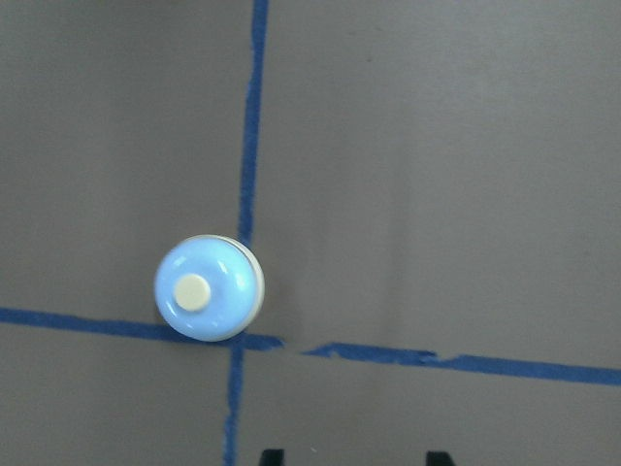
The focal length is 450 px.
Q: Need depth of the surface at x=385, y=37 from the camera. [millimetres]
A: roughly 290 millimetres
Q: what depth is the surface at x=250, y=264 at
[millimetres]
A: roughly 272 millimetres
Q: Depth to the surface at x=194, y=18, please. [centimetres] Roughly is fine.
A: roughly 30 centimetres
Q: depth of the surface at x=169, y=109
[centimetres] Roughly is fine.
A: roughly 30 centimetres
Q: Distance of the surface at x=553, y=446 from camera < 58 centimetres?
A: yep
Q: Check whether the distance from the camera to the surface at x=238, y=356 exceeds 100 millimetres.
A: yep
